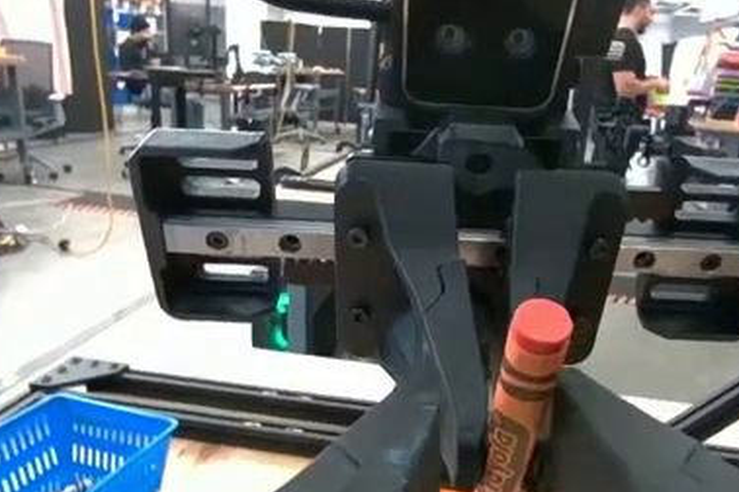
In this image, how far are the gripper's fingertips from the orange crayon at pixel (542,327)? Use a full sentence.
The distance separating the orange crayon at pixel (542,327) from the fingertips is 2.5 cm.
